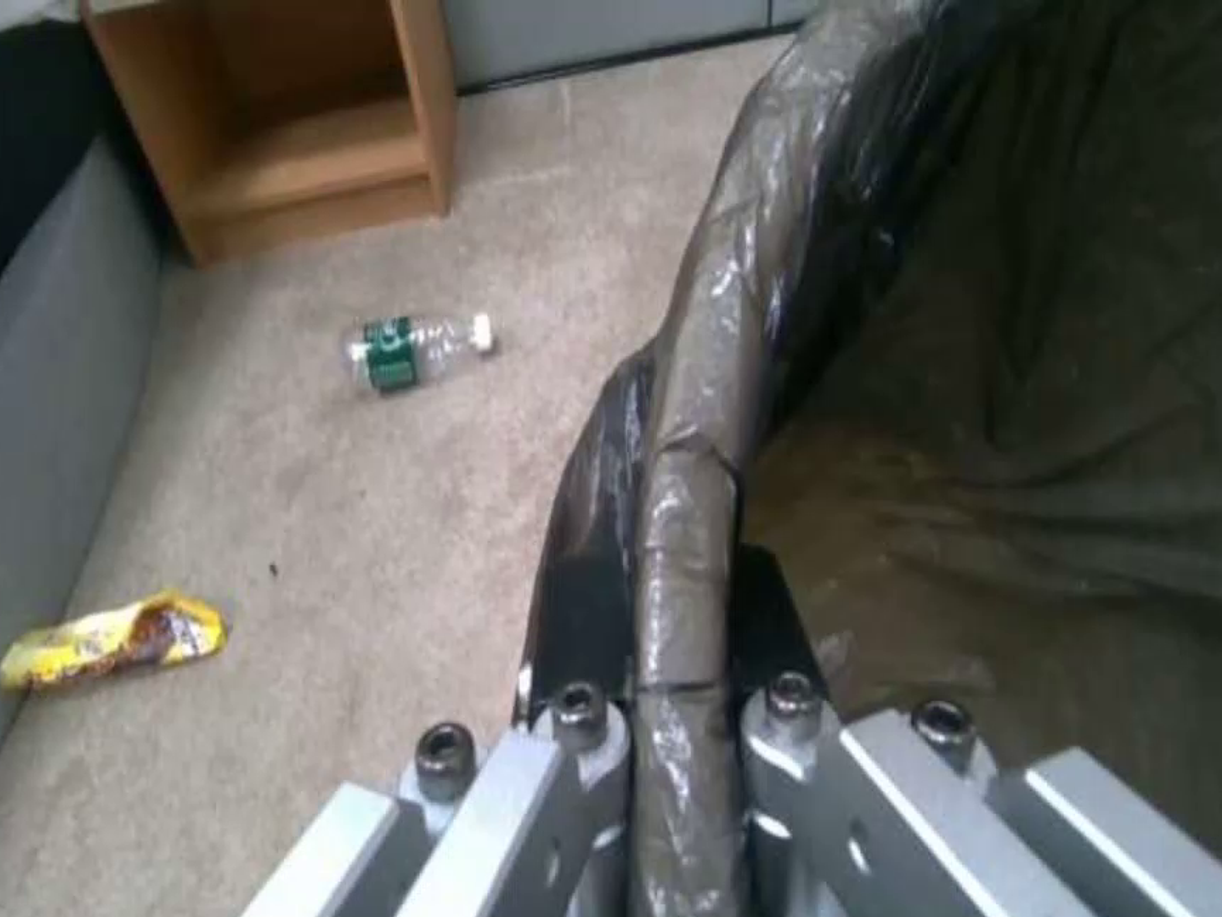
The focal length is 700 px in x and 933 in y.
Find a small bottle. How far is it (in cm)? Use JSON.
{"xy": [393, 355], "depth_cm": 80.7}
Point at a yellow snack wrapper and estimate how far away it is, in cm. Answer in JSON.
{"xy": [163, 630], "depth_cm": 66.2}
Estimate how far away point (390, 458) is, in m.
0.784
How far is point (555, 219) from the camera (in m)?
1.002
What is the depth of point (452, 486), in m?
0.749
